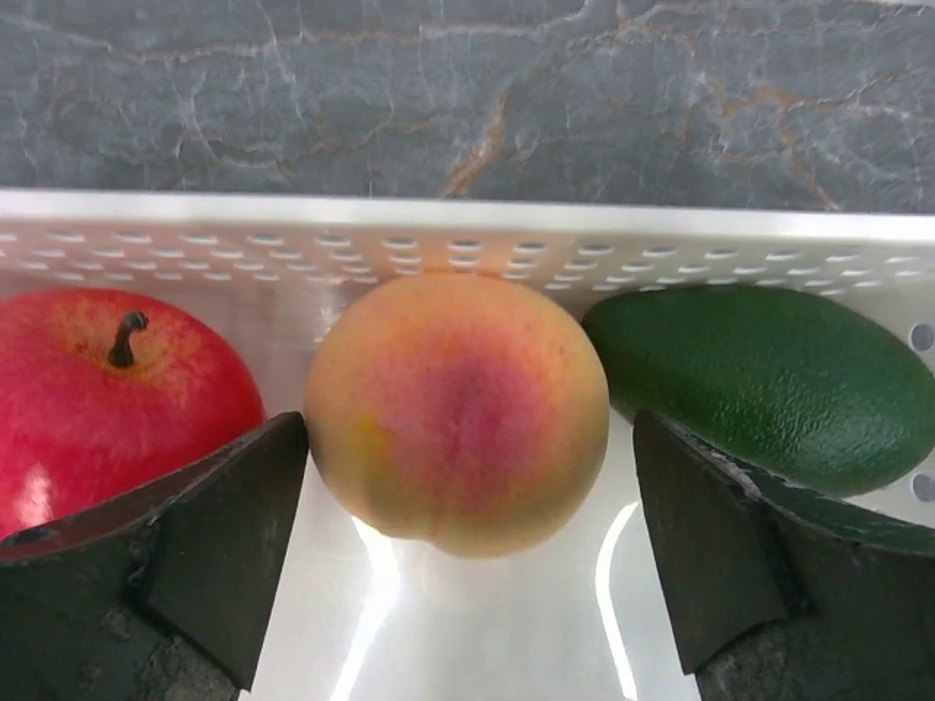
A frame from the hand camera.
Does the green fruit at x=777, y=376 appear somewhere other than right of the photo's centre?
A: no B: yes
A
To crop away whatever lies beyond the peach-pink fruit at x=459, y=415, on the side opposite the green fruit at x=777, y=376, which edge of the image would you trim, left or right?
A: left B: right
A
